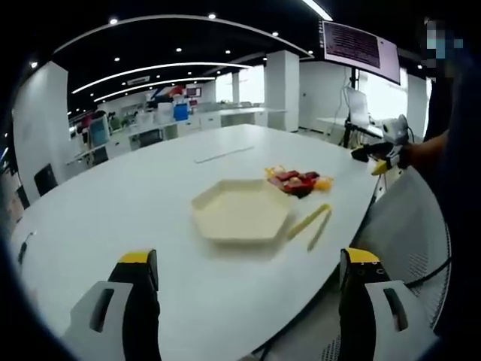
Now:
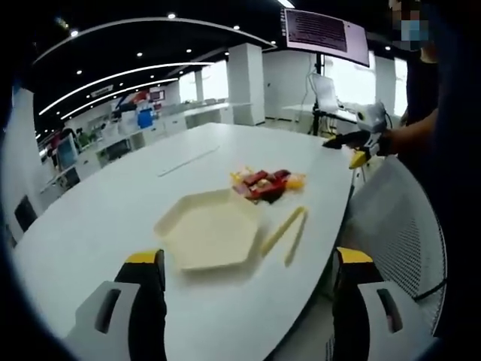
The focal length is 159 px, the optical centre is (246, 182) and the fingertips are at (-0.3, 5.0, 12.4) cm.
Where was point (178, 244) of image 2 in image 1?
[211, 219]
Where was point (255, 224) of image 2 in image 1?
[285, 210]
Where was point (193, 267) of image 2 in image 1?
[224, 238]
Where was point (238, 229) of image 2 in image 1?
[269, 213]
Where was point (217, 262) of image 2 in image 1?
[247, 236]
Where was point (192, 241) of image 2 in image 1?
[226, 217]
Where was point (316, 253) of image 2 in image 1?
[335, 244]
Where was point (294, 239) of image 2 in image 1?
[317, 230]
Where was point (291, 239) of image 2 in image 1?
[314, 229]
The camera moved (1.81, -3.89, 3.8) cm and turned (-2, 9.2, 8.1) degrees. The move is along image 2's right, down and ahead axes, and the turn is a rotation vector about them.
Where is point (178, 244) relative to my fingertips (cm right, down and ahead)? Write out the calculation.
In image 1: (211, 219)
Lens distortion: too large to triangulate
Depth ≈ 26.8 cm
Right of the camera ≈ -13.1 cm
Down from the camera ≈ 11.9 cm
From the fingertips = (right, down, depth) − fingertips = (-13.1, 11.9, 26.8) − (-0.3, 5.0, 12.4) = (-12.8, 6.9, 14.4) cm
Between the fingers? no
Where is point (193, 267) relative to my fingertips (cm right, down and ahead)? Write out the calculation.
In image 1: (224, 238)
Lens distortion: too large to triangulate
Depth ≈ 21.0 cm
Right of the camera ≈ -8.2 cm
Down from the camera ≈ 13.0 cm
From the fingertips = (right, down, depth) − fingertips = (-8.2, 13.0, 21.0) − (-0.3, 5.0, 12.4) = (-7.9, 8.0, 8.6) cm
Between the fingers? no
